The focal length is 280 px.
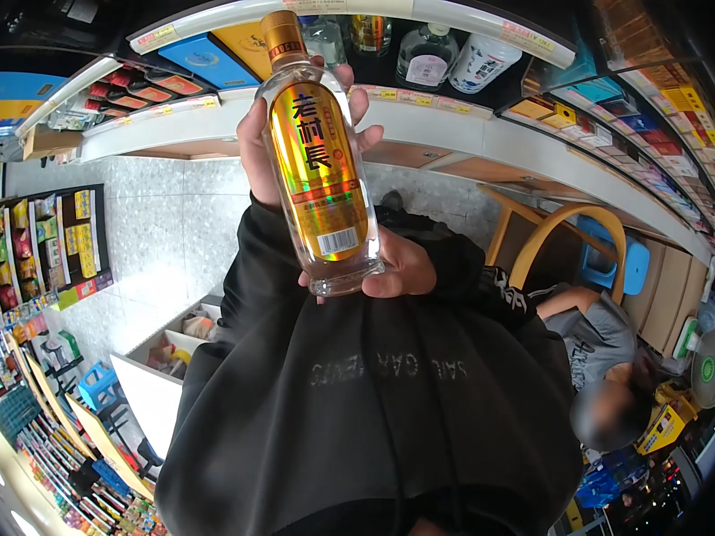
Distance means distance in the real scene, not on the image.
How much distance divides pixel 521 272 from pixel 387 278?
0.64 m

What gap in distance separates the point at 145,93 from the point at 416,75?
552mm

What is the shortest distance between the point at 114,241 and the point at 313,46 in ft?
6.62

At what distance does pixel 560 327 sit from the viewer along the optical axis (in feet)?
2.36

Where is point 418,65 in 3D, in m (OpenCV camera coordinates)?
(0.103, -0.323, 0.343)

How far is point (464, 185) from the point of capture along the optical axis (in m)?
1.27

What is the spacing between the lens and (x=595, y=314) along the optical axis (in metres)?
0.60

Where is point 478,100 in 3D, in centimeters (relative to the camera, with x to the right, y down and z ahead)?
(24.1, -32.4, 42.3)

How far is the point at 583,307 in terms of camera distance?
0.65 metres

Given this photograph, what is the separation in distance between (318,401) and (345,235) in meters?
0.13

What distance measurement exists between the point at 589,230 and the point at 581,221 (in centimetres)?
10.9

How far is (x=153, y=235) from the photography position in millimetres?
1419

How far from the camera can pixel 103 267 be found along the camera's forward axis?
55.08 inches

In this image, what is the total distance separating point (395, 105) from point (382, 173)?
81.6 centimetres

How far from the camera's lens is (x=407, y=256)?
0.25 meters

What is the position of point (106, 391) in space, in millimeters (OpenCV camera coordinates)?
(-2754, 1388, 1832)

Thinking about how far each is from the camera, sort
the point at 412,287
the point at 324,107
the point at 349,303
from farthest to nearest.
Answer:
the point at 349,303 → the point at 412,287 → the point at 324,107

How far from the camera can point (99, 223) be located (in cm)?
130.8

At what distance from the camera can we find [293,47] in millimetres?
161

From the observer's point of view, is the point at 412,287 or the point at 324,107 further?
the point at 412,287

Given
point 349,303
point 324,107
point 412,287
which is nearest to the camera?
point 324,107
